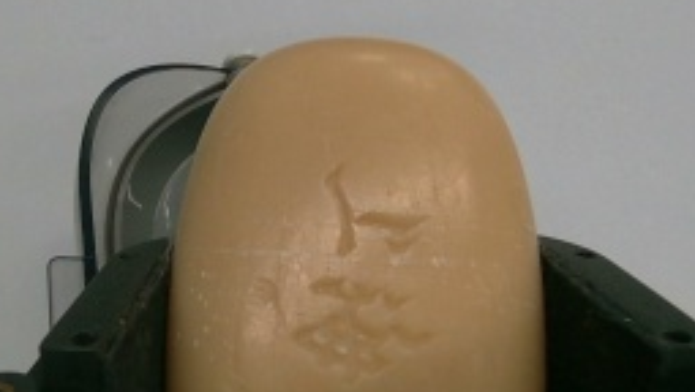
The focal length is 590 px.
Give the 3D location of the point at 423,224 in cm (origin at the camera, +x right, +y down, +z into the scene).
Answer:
(1.0, 0.4, 8.3)

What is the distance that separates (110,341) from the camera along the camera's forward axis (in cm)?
6.5

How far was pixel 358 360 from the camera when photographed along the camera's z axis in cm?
7.5

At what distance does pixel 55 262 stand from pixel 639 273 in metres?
0.169

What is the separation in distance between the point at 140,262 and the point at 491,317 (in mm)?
51

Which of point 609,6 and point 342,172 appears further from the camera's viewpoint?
point 609,6

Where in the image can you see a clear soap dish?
(124, 164)

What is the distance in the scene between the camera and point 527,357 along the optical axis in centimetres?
8.4

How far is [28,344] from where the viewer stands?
147 mm

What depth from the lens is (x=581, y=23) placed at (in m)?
0.231

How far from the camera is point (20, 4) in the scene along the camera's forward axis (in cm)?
20.5

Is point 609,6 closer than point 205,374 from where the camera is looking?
No

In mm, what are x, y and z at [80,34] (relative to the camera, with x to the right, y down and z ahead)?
(-93, -57, 202)

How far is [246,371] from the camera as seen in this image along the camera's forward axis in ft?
0.245

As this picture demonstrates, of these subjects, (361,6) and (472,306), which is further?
(361,6)

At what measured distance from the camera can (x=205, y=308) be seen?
3.11 inches

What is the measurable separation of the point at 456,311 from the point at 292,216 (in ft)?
0.084

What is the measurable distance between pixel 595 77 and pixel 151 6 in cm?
15.8
